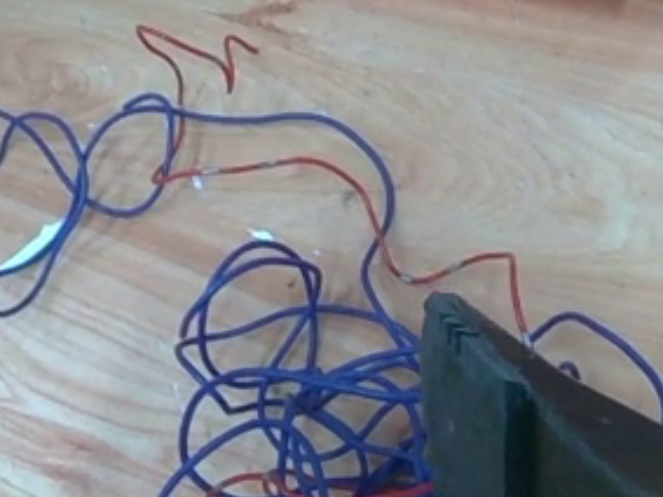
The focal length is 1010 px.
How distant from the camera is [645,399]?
9.76 inches

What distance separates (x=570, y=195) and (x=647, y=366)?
0.048 meters

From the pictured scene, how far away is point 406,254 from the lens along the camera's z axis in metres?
0.269

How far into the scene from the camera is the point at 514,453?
0.327 feet

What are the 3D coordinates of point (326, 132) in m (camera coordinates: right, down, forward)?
(-0.002, -0.033, 0.284)

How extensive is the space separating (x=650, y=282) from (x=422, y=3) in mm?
102

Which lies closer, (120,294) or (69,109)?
(120,294)

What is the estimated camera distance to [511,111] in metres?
0.278

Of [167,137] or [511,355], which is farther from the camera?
[167,137]

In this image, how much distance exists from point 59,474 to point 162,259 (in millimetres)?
64

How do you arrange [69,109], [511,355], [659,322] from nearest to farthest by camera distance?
[511,355]
[659,322]
[69,109]

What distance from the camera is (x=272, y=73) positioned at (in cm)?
29.4

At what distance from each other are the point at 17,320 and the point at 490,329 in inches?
7.26

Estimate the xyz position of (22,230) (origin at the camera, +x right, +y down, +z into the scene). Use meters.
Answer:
(-0.091, -0.005, 0.290)

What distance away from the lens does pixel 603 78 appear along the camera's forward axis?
27.7 cm

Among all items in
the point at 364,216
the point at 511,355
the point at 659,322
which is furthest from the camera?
the point at 364,216

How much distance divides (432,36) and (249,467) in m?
0.130

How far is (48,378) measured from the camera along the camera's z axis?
0.273 meters

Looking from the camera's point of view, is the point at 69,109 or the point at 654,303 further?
the point at 69,109

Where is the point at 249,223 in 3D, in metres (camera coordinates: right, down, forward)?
(-0.023, -0.007, 0.279)

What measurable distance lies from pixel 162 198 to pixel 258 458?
79 mm

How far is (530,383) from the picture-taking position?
0.356 ft

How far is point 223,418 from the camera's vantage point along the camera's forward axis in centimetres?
26.2
